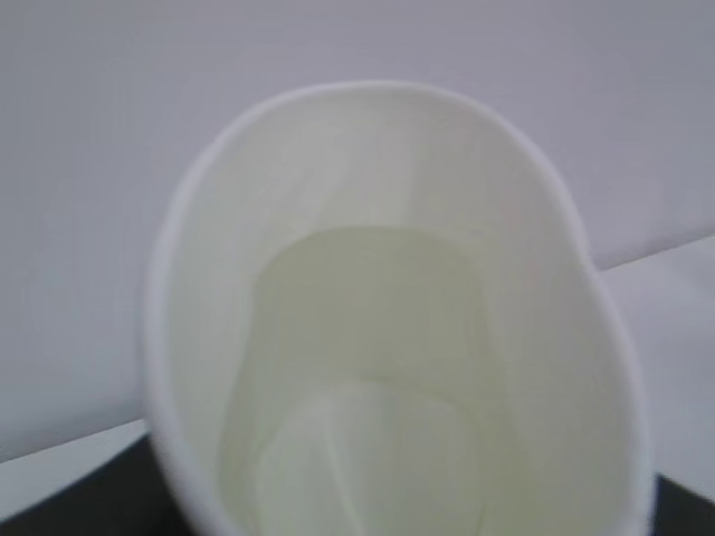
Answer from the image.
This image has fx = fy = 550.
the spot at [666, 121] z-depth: 48.1 cm
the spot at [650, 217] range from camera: 55.6 cm
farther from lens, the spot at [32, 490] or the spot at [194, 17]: the spot at [32, 490]
